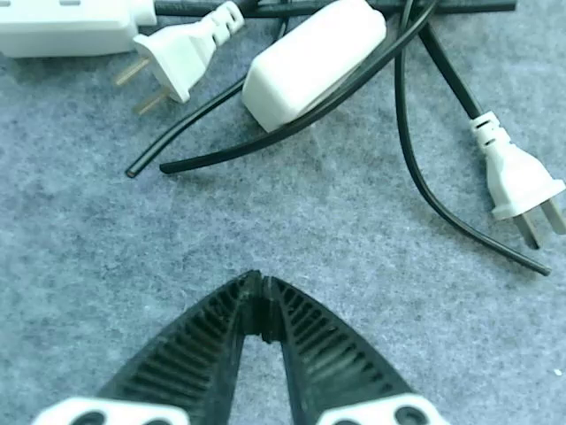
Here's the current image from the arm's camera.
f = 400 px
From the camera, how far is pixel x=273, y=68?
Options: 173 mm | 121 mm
121 mm
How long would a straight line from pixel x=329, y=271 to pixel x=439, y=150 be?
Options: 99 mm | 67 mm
67 mm
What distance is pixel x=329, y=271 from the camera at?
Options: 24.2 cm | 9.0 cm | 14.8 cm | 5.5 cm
14.8 cm
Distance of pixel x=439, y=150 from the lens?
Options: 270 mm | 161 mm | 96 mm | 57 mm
161 mm
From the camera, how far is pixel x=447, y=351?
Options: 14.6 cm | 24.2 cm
14.6 cm
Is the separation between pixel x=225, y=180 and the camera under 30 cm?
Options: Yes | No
Yes
